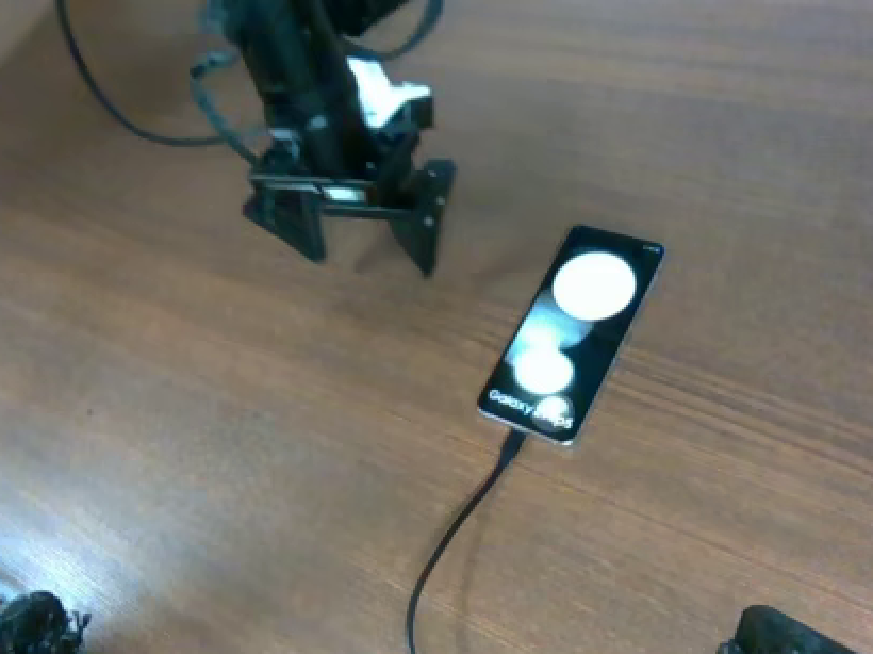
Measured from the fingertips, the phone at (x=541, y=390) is 0.381m away.
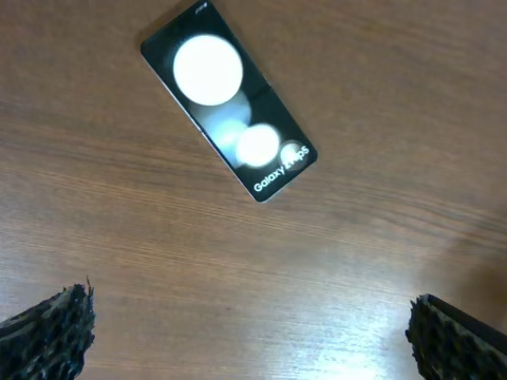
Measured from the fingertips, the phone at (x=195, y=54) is 0.237m away.
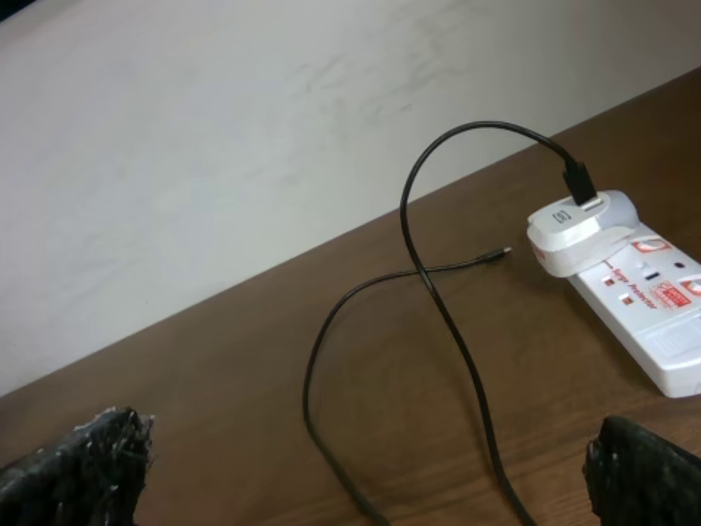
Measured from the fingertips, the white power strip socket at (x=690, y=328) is 0.236m away.
